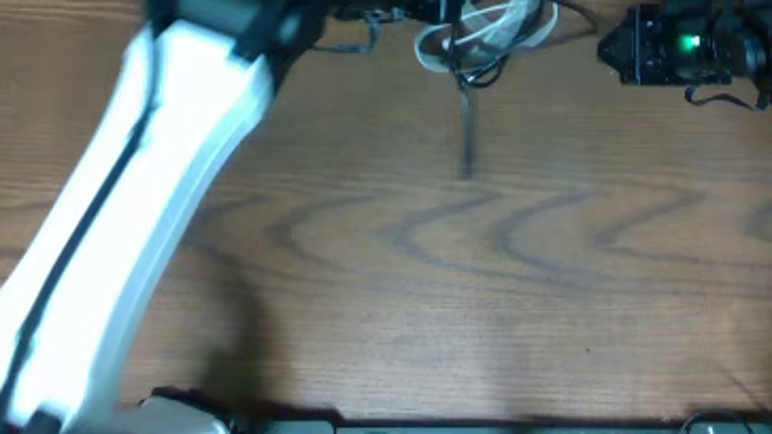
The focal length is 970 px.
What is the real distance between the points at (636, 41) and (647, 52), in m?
0.013
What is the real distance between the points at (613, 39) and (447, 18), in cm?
28.5
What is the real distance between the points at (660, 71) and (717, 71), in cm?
5.1
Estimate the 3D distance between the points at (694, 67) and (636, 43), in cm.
4.8
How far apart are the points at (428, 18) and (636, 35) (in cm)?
22.4
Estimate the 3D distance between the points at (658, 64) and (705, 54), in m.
0.046
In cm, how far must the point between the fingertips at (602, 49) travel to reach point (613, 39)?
2.6
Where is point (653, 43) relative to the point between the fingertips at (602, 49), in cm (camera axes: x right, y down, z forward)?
2.3, -0.2, -10.2
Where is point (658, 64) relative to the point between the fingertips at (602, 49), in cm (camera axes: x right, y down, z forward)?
2.7, 1.5, -10.0
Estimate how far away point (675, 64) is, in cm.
78.0
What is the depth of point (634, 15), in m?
0.780
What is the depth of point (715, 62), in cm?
74.4
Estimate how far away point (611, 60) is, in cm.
86.3
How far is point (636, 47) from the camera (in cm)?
77.7
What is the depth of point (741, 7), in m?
0.734
